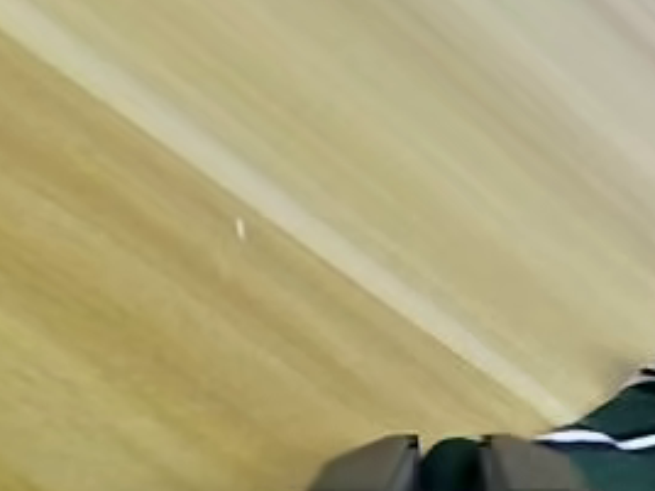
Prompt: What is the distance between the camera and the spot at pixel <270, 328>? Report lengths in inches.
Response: around 4.7 inches

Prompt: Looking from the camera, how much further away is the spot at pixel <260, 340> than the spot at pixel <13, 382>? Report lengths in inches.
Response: around 0.9 inches

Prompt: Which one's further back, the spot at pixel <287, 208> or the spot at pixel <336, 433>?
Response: the spot at pixel <287, 208>

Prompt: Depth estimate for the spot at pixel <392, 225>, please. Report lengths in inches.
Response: around 6.0 inches

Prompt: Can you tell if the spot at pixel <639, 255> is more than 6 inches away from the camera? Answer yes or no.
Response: yes

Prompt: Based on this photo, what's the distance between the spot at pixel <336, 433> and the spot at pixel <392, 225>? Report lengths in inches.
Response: around 2.2 inches

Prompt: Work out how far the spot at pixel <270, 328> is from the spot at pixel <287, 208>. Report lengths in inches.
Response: around 1.1 inches

